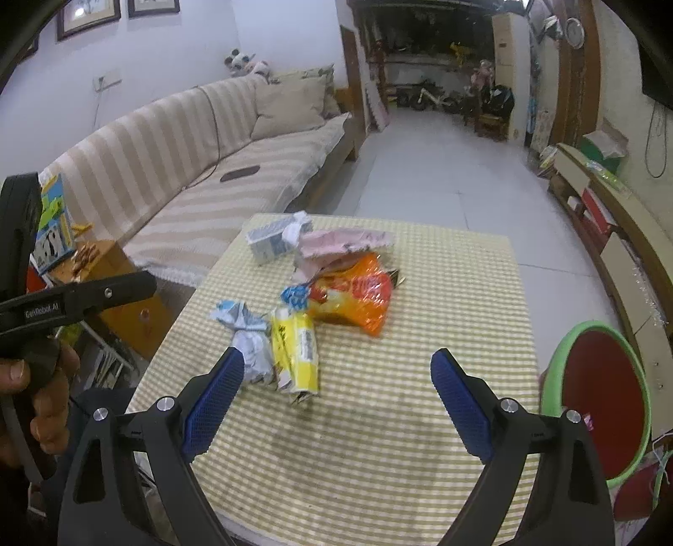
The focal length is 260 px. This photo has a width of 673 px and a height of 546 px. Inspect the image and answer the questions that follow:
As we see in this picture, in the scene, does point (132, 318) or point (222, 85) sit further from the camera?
point (222, 85)

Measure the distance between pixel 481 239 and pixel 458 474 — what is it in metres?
0.39

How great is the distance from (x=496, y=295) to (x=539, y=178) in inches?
81.10

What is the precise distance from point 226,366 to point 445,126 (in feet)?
11.39

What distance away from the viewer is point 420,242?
42.7cm

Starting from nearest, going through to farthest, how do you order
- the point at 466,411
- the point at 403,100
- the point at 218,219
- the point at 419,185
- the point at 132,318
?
1. the point at 466,411
2. the point at 132,318
3. the point at 218,219
4. the point at 419,185
5. the point at 403,100

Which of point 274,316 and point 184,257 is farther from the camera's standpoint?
point 184,257

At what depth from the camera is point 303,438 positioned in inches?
9.38

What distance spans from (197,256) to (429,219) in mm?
1082

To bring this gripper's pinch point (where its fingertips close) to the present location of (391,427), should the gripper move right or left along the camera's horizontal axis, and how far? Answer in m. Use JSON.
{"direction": "right", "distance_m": 0.056}

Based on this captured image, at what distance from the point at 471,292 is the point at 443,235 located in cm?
13.4

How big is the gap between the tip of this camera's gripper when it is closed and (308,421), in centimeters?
16.9

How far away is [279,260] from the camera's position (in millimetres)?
435

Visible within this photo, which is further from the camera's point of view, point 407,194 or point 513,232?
point 407,194

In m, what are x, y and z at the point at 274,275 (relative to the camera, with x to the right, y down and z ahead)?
(-0.102, -0.013, 0.411)

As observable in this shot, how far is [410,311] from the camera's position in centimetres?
33.4

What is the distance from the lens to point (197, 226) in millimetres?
687

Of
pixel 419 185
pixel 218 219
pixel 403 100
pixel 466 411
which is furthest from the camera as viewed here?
pixel 403 100

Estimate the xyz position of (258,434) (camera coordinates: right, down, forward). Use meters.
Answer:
(-0.088, 0.168, 0.243)

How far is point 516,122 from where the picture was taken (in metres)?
1.94

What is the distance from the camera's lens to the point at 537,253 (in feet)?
3.21

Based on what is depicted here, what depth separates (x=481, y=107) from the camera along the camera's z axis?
6.553 feet

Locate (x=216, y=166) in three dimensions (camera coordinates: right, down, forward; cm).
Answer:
(-60.2, -58.2, 109.1)

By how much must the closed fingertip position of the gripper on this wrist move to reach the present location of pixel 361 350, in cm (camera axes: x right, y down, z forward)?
(2.8, 4.5, 17.6)

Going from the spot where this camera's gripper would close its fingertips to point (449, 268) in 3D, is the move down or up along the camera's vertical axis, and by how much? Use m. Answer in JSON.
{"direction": "up", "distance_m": 0.060}

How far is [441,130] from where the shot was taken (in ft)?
7.93

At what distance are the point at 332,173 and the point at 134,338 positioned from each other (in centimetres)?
122.2
